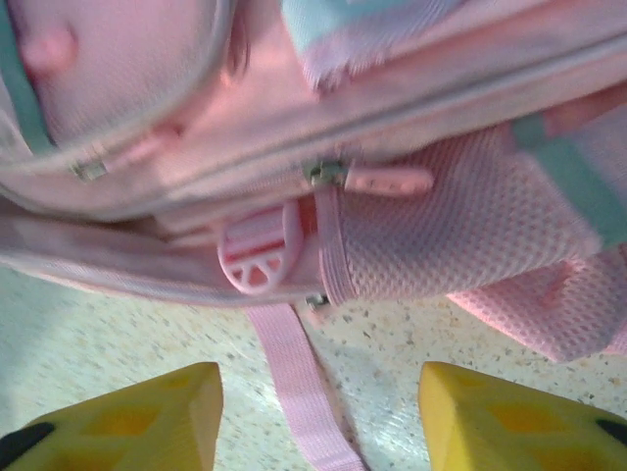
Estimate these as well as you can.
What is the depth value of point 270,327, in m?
0.204 m
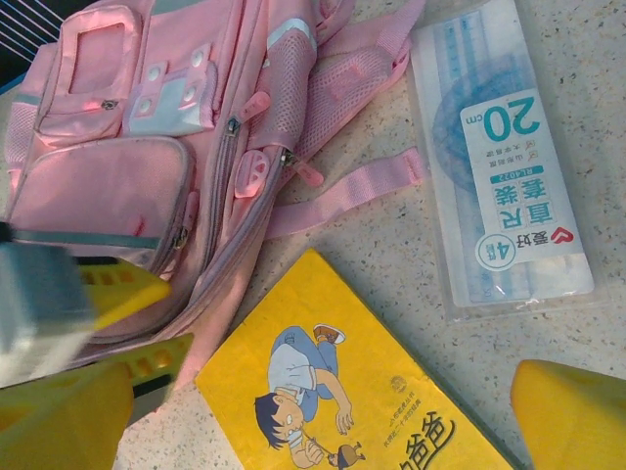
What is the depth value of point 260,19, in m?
0.300 m
